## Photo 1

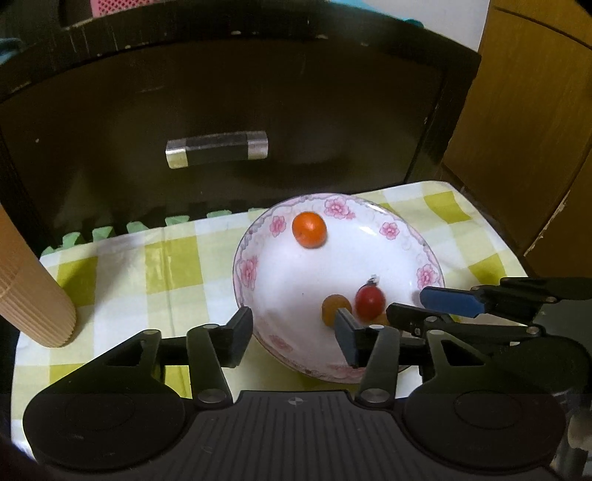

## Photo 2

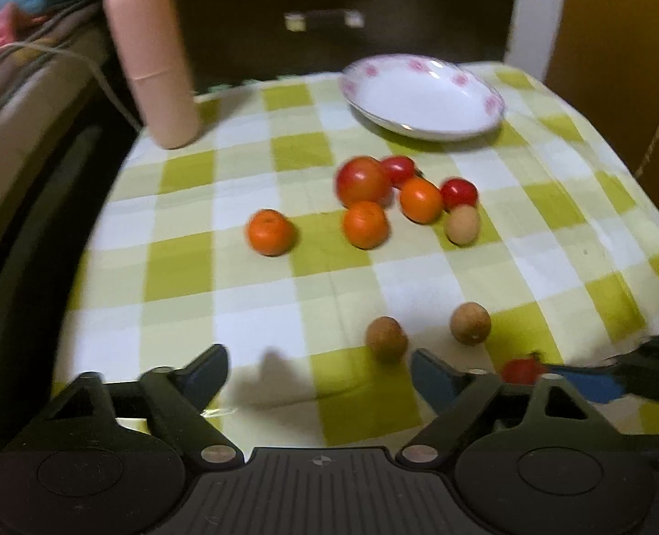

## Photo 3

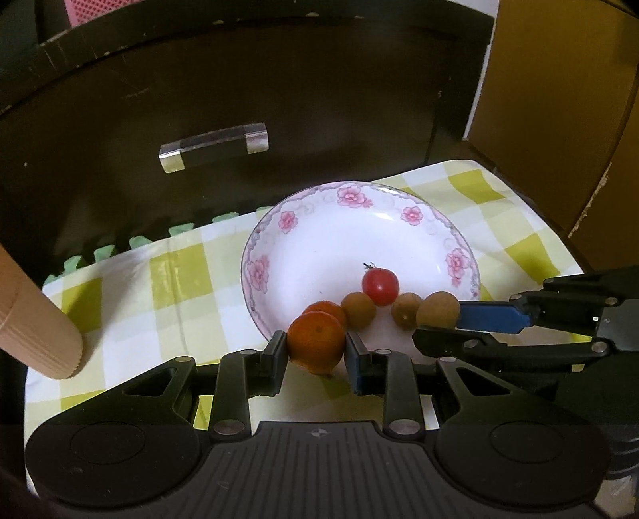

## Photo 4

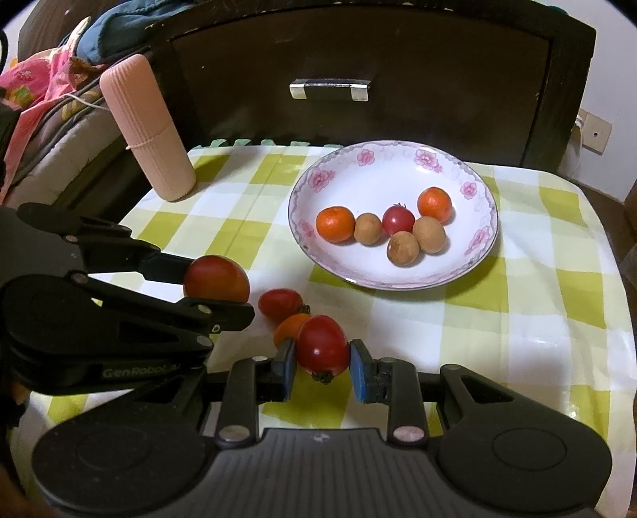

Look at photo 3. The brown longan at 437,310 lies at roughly 0.166 m from the camera.
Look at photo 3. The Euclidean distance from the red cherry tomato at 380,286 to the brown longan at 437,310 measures 0.055 m.
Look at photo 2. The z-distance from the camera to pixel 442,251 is 0.244 m.
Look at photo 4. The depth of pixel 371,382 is 0.097 m.
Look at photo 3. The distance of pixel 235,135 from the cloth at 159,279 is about 0.140 m.
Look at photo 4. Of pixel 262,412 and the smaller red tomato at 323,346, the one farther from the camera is pixel 262,412.
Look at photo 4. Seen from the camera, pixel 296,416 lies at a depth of 0.187 m.
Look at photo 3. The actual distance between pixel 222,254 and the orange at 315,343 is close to 0.152 m.
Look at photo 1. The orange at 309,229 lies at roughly 0.247 m from the camera.
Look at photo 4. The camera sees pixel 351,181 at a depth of 0.292 m.
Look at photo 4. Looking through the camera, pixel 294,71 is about 0.281 m away.
